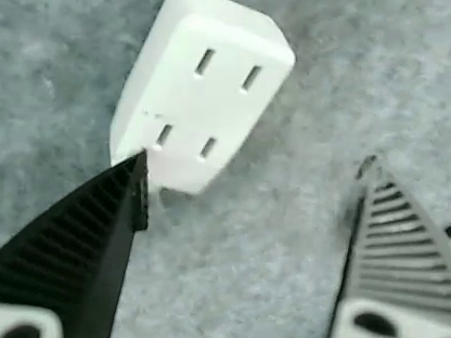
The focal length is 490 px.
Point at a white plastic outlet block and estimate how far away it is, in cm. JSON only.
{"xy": [203, 86], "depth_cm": 10.8}
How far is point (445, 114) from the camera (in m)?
0.151
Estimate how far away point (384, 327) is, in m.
0.071
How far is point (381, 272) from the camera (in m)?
0.083
